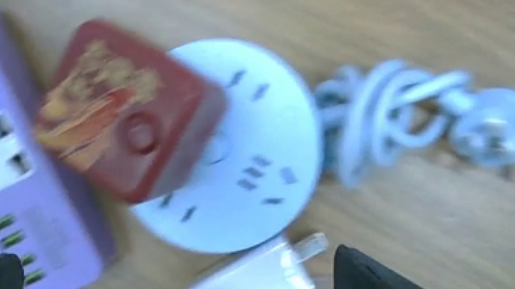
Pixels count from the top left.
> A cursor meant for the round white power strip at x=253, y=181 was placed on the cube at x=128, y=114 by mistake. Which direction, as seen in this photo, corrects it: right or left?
right
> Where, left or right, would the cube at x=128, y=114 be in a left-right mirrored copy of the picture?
right
